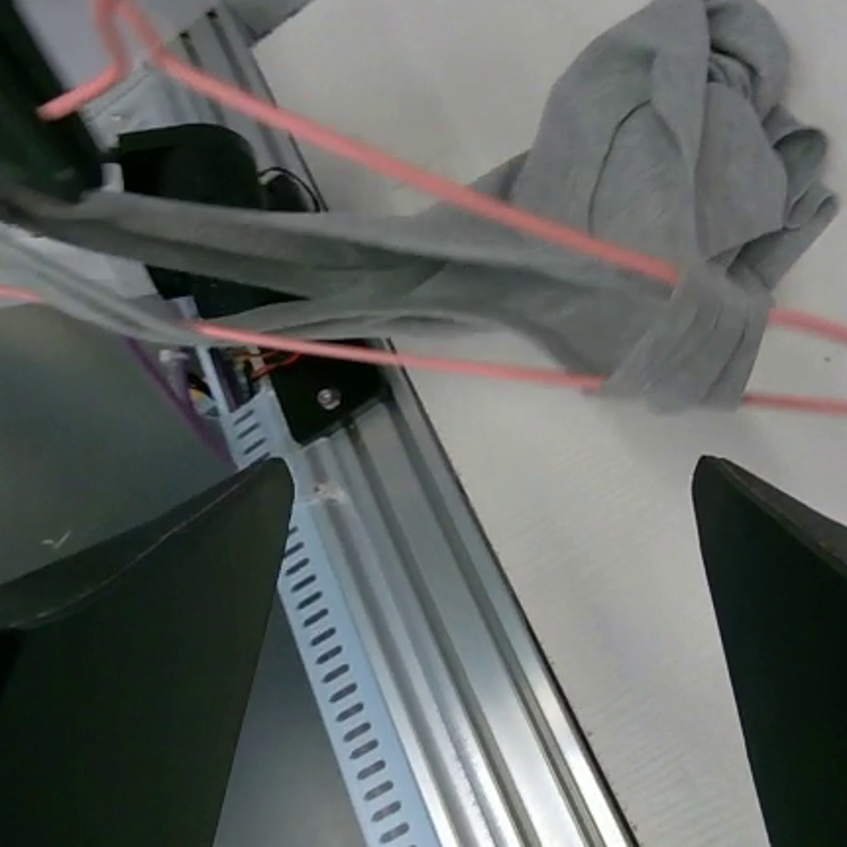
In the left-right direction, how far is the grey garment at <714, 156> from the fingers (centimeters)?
Estimate: 11.2 cm right.
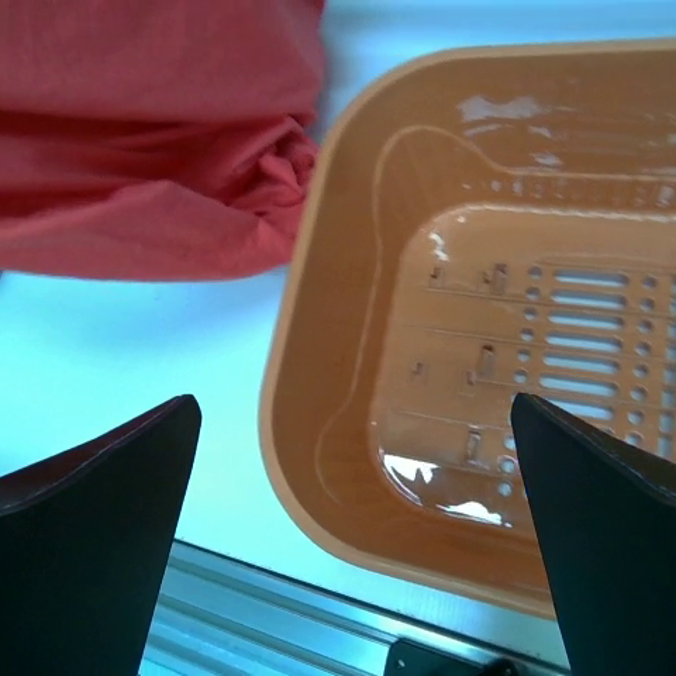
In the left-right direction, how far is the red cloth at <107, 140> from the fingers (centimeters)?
Estimate: 15.0 cm left.
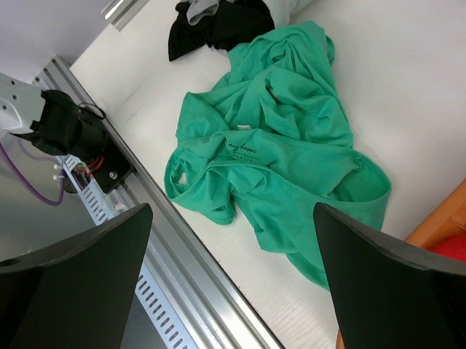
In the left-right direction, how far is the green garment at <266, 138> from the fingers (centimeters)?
Estimate: 4.1 cm right.
